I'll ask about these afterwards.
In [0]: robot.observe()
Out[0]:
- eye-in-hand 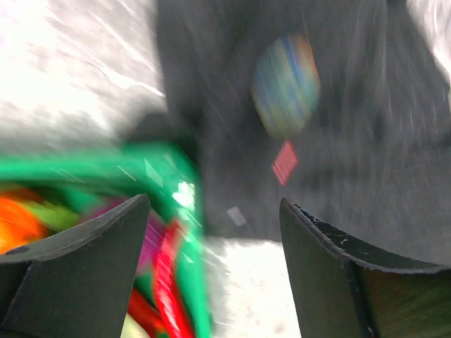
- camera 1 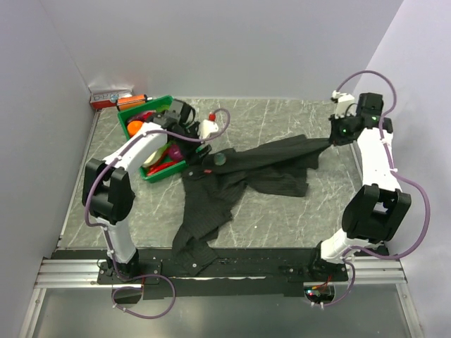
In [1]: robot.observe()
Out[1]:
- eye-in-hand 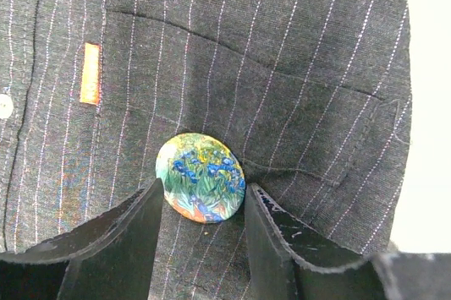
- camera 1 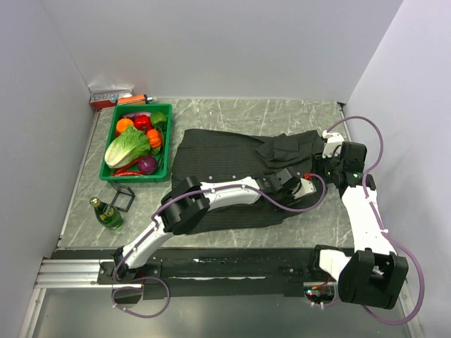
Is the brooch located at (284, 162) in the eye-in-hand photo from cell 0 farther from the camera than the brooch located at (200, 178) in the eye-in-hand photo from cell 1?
yes
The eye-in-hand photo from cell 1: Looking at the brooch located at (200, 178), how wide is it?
roughly 4.2 cm
